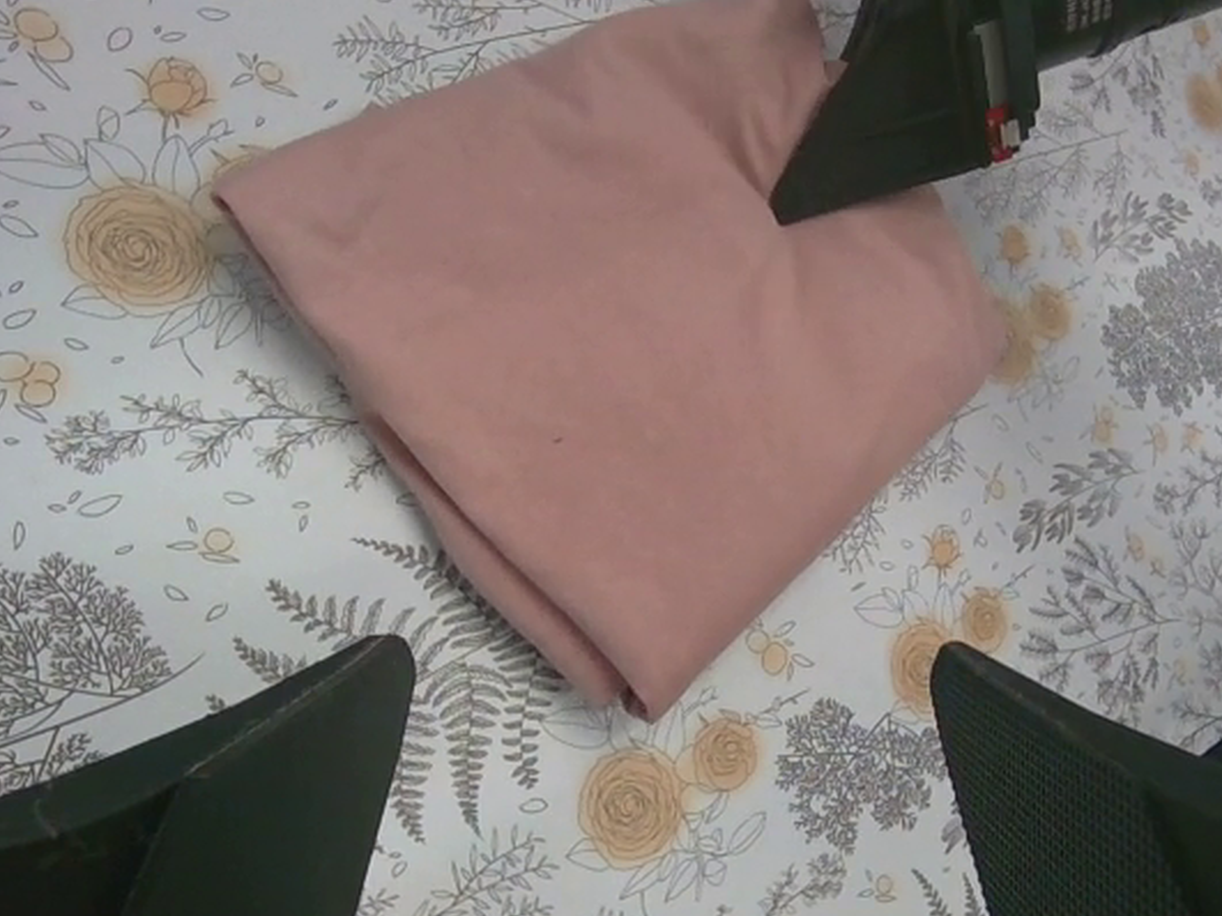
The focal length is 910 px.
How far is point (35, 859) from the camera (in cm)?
6.4
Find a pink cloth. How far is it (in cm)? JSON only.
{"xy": [636, 392], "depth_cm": 31.2}
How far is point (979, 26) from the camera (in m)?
0.316
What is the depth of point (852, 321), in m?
0.361
